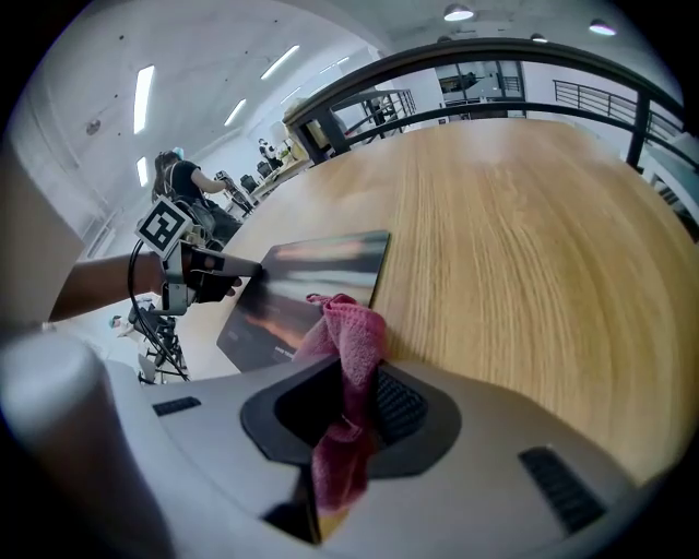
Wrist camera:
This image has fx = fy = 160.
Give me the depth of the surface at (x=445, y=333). 4.0 inches.
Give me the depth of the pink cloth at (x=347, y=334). 3.9 inches.
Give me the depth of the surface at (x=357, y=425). 3.3 inches.
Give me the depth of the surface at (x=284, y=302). 7.7 inches.
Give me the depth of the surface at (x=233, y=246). 19.1 inches.
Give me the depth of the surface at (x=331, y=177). 16.2 inches.
